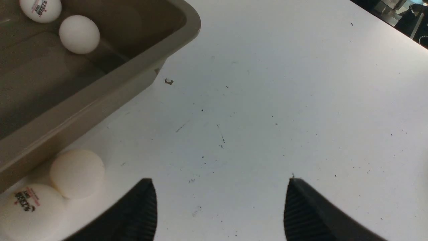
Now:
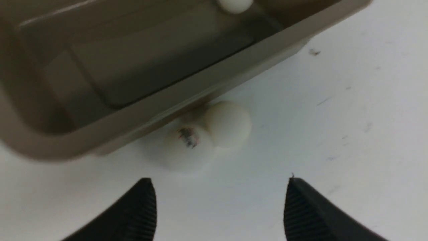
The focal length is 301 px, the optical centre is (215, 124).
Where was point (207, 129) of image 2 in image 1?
[52, 185]
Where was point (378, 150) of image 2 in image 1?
[235, 162]
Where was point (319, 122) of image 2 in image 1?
[180, 148]
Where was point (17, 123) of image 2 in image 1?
out of view
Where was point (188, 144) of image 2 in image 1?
[26, 208]
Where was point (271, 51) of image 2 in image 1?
[98, 97]
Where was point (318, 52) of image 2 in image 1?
[172, 81]
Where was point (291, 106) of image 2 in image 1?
[150, 138]
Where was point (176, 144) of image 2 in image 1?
[12, 211]
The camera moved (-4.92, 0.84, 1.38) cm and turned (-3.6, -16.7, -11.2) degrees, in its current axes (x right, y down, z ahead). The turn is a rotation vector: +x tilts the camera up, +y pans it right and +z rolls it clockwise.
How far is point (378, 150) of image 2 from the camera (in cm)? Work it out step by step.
Same point in image 1: (235, 162)
Lens distortion: small
Without the rotation = (235, 162) rotated by (3.6, 16.7, 11.2) degrees = (320, 157)
Disparity in x = 320 − 378 = -58 px
Pixels from centre = 320 − 215 = 105 px
Depth = (focal length × move right − pixels from centre × move ahead) ÷ disparity = (301 × (-4.92) − 105 × 1.38) ÷ (-58) = (-1480.92 − 144.9) ÷ (-58) = -1625.82 ÷ (-58) = 28.0 cm
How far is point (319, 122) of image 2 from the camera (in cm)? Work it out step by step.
Same point in image 1: (180, 148)
Lens distortion: small
Without the rotation = (180, 148) rotated by (3.6, 16.7, 11.2) degrees = (266, 130)
Disparity in x = 266 − 319 = -53 px
Pixels from centre = 266 − 215 = 51 px
Depth = (focal length × move right − pixels from centre × move ahead) ÷ disparity = (301 × (-4.92) − 51 × 1.38) ÷ (-53) = (-1480.92 − 70.38) ÷ (-53) = -1551.3 ÷ (-53) = 29.3 cm
